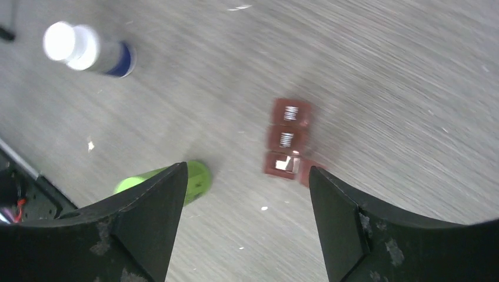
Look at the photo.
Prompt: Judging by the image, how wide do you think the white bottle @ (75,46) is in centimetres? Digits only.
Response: 4.7

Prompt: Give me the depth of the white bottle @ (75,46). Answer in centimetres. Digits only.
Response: 27.1

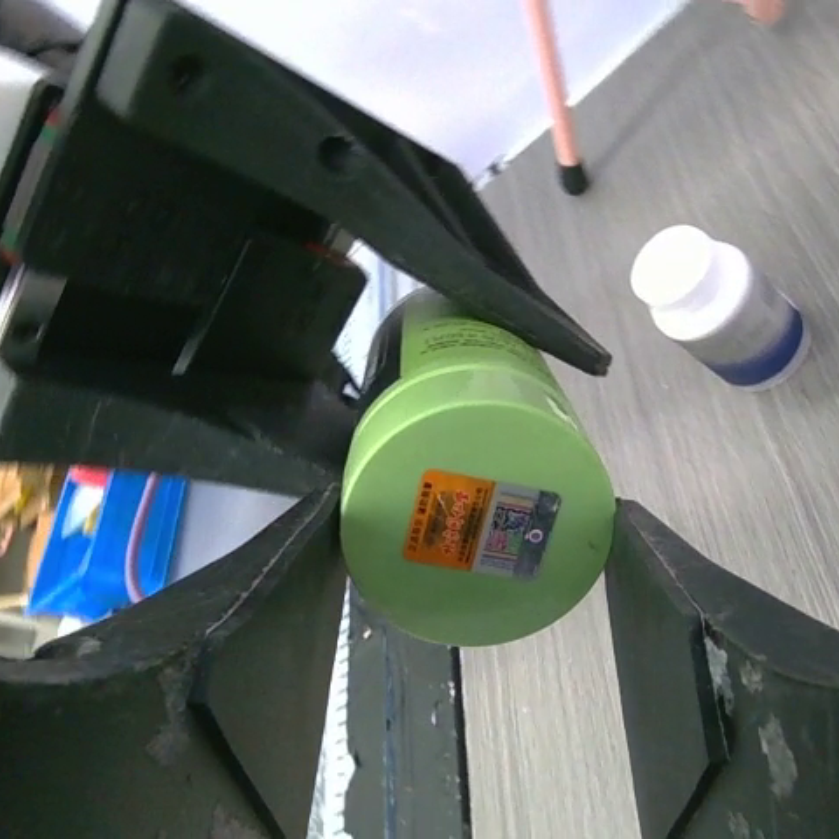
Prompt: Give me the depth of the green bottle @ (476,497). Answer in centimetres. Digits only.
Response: 13.2

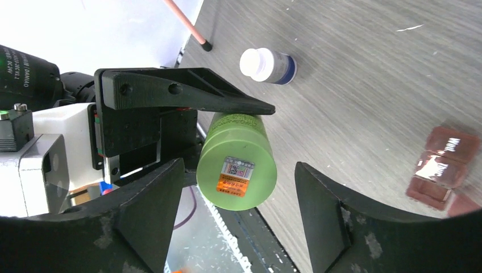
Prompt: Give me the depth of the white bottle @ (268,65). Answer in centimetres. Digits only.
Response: 36.0

